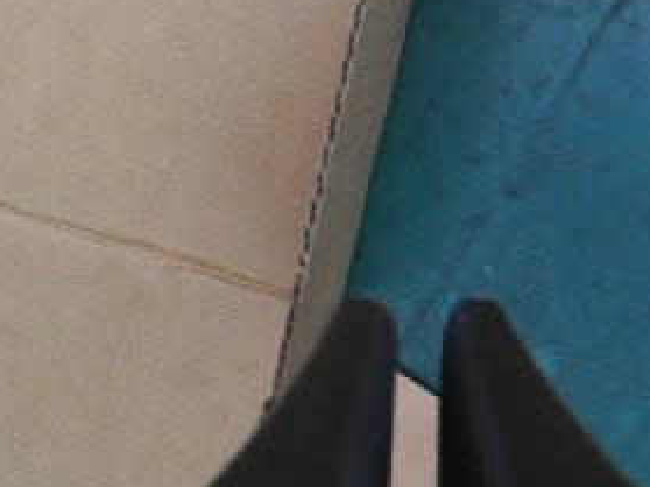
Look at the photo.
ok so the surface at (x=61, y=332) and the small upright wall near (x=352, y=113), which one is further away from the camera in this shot surface at (x=61, y=332)
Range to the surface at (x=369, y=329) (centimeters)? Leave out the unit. 11.1
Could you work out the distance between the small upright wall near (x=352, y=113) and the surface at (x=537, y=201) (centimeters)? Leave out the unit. 4.8
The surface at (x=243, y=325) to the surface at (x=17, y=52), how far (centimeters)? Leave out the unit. 8.5
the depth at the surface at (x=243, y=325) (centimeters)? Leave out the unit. 27.4
